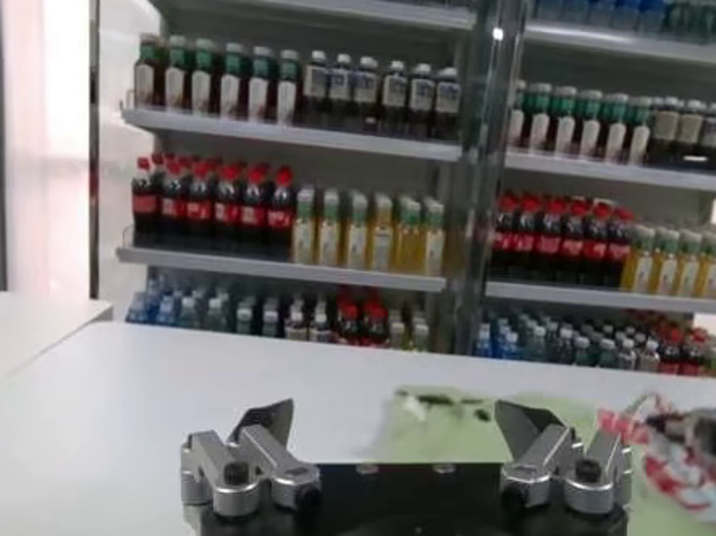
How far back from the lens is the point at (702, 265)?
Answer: 1543mm.
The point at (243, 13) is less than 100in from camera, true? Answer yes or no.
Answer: yes
